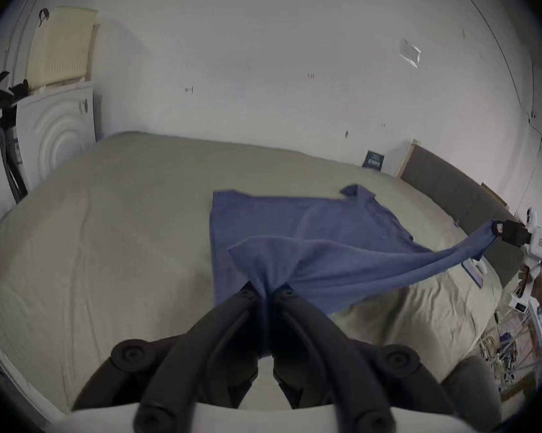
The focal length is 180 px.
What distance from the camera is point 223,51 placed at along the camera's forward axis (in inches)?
26.16

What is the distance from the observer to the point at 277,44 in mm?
673

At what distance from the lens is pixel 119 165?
480mm

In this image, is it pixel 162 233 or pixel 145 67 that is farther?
pixel 145 67

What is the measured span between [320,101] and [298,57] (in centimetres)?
28.7

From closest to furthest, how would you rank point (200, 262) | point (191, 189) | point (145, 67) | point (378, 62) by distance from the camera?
1. point (200, 262)
2. point (191, 189)
3. point (145, 67)
4. point (378, 62)

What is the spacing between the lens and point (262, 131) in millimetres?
971

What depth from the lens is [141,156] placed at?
56.7cm

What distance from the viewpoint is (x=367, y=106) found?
92.6 centimetres

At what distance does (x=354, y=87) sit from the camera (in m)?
0.846

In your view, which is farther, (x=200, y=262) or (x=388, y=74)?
(x=388, y=74)

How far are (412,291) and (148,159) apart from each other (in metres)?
0.917

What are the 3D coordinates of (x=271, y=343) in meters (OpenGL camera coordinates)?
(0.000, -0.073, -0.090)

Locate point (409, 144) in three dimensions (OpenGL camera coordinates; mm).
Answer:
(1084, 541, -1094)

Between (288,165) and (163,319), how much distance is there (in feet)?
2.404

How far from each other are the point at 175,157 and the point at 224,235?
45.7 cm

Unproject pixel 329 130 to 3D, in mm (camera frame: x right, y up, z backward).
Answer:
(360, 526, -1012)

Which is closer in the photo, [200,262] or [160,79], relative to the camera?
[200,262]

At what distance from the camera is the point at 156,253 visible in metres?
0.289

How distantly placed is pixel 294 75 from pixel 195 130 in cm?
63.5

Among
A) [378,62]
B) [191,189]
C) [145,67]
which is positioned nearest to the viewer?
[191,189]

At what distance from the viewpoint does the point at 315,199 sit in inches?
22.29

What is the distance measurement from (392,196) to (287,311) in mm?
968
